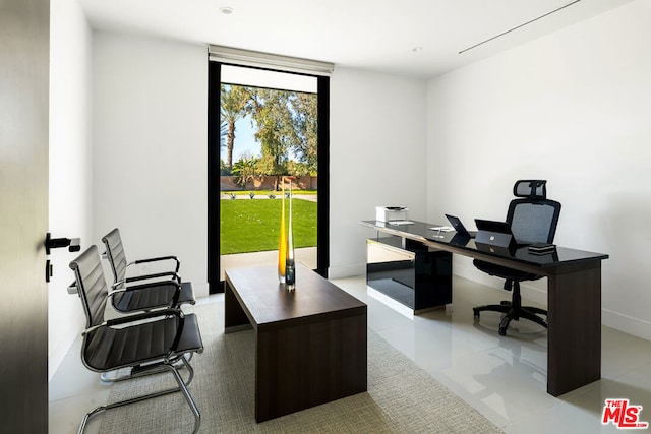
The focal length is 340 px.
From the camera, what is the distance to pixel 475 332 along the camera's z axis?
2996 mm

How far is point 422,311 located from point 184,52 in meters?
3.79

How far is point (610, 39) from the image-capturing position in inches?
122

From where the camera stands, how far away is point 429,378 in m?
2.29

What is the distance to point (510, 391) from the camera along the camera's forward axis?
7.05 feet

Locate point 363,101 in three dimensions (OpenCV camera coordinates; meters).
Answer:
(0.54, -1.63, 4.82)

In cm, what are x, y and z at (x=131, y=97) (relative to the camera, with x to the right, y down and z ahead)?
(-206, -128, 365)

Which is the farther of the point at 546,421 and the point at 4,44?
the point at 546,421

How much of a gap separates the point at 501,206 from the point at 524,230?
3.62 feet

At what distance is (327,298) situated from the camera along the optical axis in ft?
7.40

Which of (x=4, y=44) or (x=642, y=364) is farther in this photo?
(x=642, y=364)

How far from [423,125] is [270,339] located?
14.4ft

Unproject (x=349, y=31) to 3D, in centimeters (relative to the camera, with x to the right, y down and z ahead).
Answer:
(25, -192, 354)

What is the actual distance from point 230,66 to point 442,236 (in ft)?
10.4

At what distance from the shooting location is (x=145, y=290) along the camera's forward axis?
2793 millimetres

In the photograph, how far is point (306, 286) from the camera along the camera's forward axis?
252 centimetres

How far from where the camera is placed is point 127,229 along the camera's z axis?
369 cm

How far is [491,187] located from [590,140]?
1193 mm

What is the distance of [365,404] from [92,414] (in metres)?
1.53

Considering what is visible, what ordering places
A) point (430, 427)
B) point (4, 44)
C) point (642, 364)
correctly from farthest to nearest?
point (642, 364), point (430, 427), point (4, 44)

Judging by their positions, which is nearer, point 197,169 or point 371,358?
point 371,358

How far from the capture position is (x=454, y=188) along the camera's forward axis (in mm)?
4891

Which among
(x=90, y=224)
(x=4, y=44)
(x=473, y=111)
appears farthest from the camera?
(x=473, y=111)
